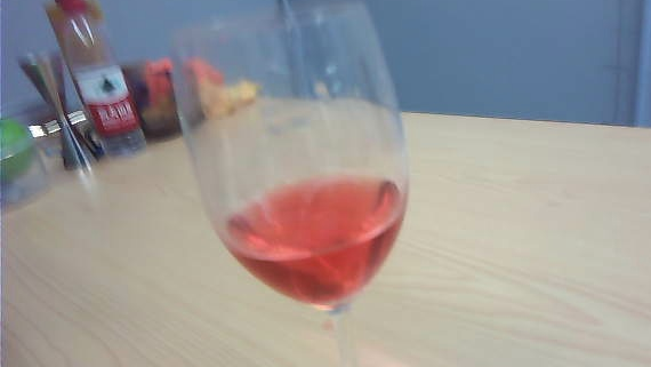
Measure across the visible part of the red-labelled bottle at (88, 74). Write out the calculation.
Real span ≈ 7.0 cm
Opposite edges: (73, 80), (117, 64)
Apparent span = √((117 − 73)² + (80 − 64)²) = 47 px
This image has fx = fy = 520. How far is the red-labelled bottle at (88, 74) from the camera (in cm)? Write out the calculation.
Depth = focal length × real span ÷ apparent span = 520 × 7.0 ÷ 47 = 77.4 cm
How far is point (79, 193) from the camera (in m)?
0.733
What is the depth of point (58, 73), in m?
0.846
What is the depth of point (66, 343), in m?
0.399
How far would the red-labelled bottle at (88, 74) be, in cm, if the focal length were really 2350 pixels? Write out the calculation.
Depth = focal length × real span ÷ apparent span = 2350 × 7.0 ÷ 47 = 350.0 cm
